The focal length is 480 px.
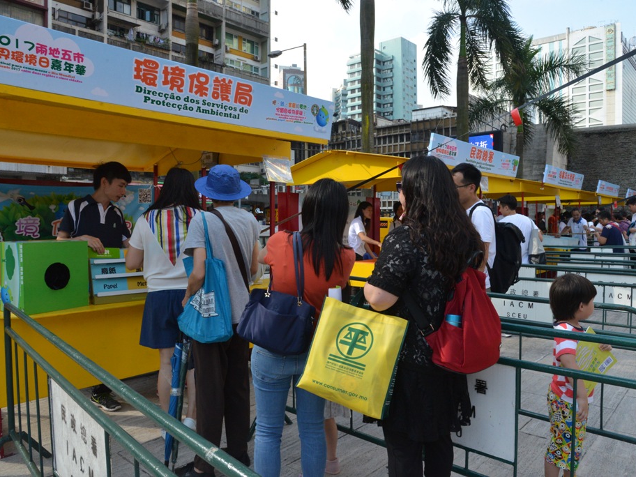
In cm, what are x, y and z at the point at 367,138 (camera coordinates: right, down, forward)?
(132, -269, 1284)

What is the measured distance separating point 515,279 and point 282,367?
107 inches

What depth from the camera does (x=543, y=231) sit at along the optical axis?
18.8 metres

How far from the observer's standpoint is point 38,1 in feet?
82.5

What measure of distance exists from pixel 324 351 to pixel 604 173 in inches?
1380

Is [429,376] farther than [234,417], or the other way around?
[234,417]

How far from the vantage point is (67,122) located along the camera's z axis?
4026 millimetres

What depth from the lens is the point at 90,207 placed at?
4224mm

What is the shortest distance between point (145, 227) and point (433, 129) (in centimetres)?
7553

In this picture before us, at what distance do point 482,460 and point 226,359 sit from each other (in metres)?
1.92

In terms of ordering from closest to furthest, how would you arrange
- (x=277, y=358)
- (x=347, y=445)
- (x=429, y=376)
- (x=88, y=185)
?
(x=429, y=376)
(x=277, y=358)
(x=347, y=445)
(x=88, y=185)

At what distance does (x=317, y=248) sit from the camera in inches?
94.2

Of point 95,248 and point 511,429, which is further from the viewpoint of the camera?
point 95,248

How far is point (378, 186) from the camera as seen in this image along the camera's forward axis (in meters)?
9.69

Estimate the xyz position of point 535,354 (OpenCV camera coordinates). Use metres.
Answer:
(2.70, 1.44, 5.85)

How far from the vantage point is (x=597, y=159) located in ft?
103

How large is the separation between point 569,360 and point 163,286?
101 inches

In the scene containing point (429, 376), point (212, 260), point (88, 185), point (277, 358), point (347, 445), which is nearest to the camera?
point (429, 376)

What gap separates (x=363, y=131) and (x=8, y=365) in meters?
10.8

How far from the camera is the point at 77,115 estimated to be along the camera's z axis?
4043 mm

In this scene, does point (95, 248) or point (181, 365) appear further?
point (95, 248)

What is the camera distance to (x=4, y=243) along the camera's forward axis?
371 cm

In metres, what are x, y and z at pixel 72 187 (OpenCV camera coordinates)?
(-2.98, -0.62, 5.92)
